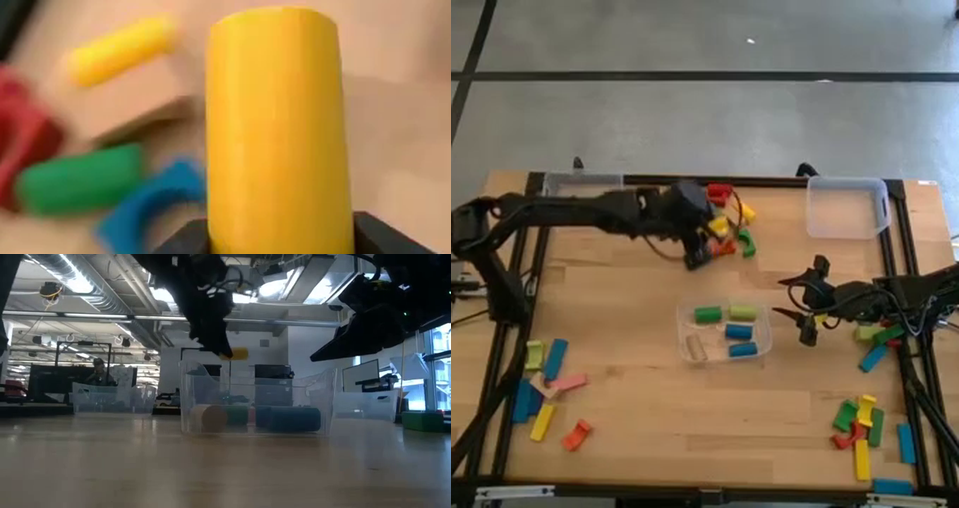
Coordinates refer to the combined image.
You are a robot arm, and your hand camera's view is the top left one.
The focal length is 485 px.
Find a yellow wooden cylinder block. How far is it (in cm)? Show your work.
Location: (278, 165)
Opposite edges: (207, 169), (347, 163)
Apparent size = √((347 − 207)² + (169 − 163)²) = 140 px
Actual size ≈ 2.8 cm
Distance = focal length × actual size / apparent size = 485 × 2.8 / 140 = 9.7 cm
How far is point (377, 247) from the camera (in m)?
0.08
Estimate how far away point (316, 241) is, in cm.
8.7
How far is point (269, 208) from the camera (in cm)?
8.8
